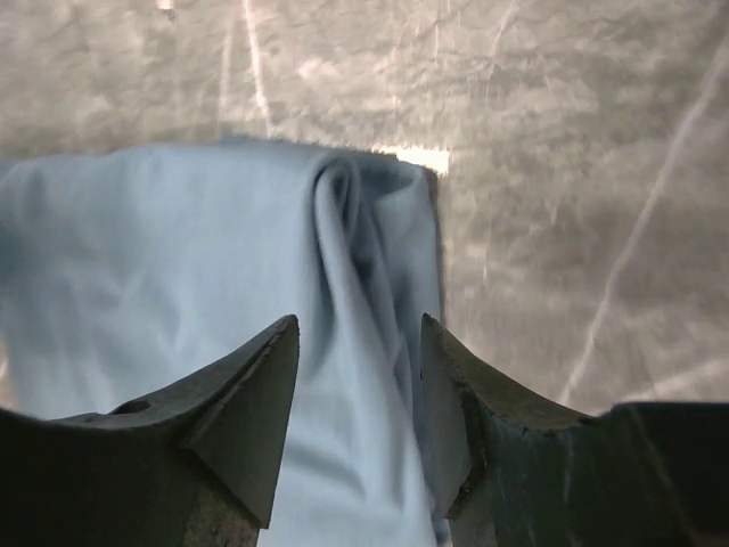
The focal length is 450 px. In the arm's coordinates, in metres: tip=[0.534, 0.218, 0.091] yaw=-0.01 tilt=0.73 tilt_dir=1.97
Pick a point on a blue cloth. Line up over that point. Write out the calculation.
Blue cloth: pixel (150, 256)
Spot straight below the gripper: (411, 282)
Error right in the image ≈ -0.134 m
Error up in the image ≈ 0.008 m
Image right, in the arm's axes = (cos(yaw), sin(yaw)) = (cos(-0.01), sin(-0.01)) = (1.000, -0.010)
Image up, in the arm's axes = (-sin(yaw), cos(yaw)) = (0.010, 1.000)
Move = error right × image right + error up × image up = -0.134 × (1.000, -0.010) + 0.008 × (0.010, 1.000) = (-0.134, 0.009) m
Goal = tip + move = (0.534, 0.218) + (-0.134, 0.009) = (0.400, 0.227) m
Distance to move = √((-0.134)² + 0.009²) = 0.134 m
Lined up already (within 0.02 m)? 0.134 ≥ 0.02, so no
